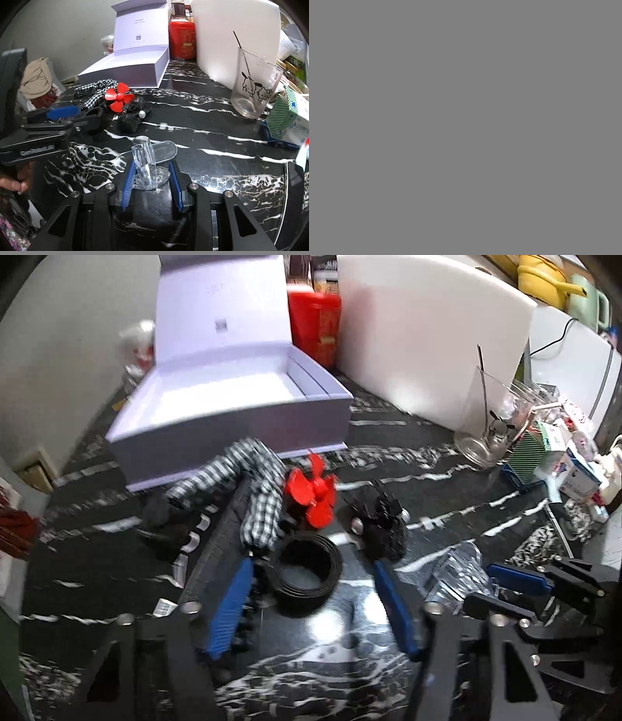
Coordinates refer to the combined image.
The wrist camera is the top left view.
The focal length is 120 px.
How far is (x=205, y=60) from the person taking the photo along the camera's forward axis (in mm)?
259

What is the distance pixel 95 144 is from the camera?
0.168 metres

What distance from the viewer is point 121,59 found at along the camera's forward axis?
40.9 centimetres

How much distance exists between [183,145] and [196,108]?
0.079m

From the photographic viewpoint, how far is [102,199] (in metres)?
0.062

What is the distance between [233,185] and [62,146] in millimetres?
182

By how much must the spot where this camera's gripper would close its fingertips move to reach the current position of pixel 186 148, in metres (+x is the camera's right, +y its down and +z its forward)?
(0.042, -0.015, 0.016)

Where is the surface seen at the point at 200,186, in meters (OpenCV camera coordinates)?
(0.035, 0.039, 0.075)

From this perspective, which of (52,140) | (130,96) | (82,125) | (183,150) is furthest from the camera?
(130,96)

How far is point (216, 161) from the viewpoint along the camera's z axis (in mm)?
127

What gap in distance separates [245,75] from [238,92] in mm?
39

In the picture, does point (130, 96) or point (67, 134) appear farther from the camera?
point (130, 96)

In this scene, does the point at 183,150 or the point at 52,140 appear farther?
the point at 183,150

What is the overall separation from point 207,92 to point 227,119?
0.081m

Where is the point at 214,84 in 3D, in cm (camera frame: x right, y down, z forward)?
(14.9, -11.4, 24.1)

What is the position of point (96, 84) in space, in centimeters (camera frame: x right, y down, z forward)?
(-11.0, -9.6, 20.6)

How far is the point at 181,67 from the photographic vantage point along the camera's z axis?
322 mm

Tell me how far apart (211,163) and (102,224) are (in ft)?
0.419

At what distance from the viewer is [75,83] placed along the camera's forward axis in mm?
387

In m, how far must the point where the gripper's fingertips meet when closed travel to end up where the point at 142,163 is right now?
0.013

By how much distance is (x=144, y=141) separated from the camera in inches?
5.94

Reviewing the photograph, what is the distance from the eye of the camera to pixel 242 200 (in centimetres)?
8.9

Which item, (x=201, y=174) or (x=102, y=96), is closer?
(x=201, y=174)

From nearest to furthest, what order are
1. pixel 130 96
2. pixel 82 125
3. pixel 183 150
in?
1. pixel 82 125
2. pixel 183 150
3. pixel 130 96

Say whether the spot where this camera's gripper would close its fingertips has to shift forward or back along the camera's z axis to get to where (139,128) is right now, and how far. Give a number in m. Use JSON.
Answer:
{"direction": "forward", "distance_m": 0.049}

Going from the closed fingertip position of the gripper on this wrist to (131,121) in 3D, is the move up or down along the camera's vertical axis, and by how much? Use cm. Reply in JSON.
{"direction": "up", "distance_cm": 5.1}

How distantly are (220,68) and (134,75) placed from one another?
0.203 metres
